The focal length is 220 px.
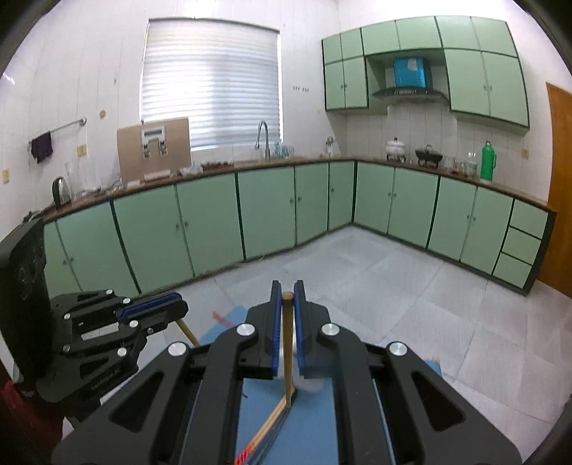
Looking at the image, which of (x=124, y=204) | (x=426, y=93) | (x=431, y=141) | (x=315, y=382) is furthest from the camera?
(x=431, y=141)

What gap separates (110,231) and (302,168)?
60.20 inches

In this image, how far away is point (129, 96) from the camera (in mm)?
1162

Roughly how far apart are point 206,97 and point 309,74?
4.188 ft

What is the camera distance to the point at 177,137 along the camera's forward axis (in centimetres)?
131.1

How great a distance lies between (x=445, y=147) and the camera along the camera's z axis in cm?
173.6

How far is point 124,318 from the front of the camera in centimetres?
12.1

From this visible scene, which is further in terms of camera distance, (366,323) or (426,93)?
(426,93)

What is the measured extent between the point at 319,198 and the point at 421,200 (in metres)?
0.969

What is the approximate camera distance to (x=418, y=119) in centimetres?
187.4

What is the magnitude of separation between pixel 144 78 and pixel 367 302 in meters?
2.436

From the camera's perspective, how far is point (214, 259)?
5.146 ft

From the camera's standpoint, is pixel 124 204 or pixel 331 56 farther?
pixel 331 56

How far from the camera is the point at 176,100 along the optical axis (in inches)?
57.10

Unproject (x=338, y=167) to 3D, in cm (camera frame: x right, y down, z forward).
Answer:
(50.4, -65.8, 207.2)

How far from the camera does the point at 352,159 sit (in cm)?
216.3

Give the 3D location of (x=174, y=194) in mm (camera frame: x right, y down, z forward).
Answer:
(-714, -255, 1247)

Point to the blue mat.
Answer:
(315,429)
